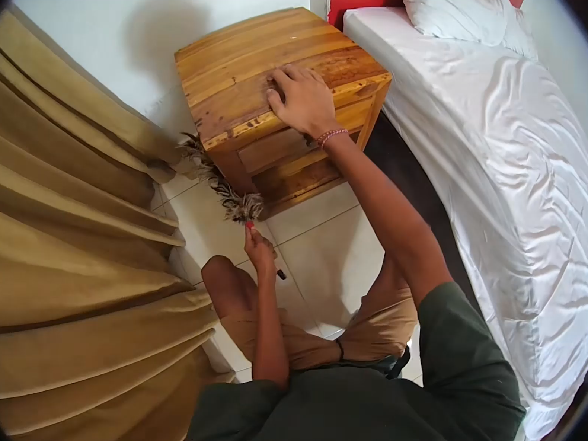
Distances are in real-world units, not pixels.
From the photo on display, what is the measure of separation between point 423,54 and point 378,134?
0.334 m

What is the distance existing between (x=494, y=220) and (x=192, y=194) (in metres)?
1.050

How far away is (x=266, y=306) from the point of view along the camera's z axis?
1.548ft

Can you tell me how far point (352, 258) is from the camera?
85.1cm

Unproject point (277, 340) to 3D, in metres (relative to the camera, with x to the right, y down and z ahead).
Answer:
(-0.034, 0.261, 0.450)

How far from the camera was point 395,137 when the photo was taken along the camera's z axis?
59.9cm

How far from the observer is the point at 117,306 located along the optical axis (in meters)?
0.352

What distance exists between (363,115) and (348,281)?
593mm

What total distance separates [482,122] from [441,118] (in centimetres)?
10.6

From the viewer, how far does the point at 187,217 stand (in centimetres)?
88.7

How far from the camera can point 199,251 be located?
856 millimetres

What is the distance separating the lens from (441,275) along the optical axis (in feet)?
0.822

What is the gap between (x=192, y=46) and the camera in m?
0.417

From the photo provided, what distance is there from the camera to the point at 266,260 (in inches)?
20.16

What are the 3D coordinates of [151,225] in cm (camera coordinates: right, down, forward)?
(-49.1, 1.7, 68.4)

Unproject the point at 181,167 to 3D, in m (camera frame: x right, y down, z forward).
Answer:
(-0.507, -0.242, 0.924)
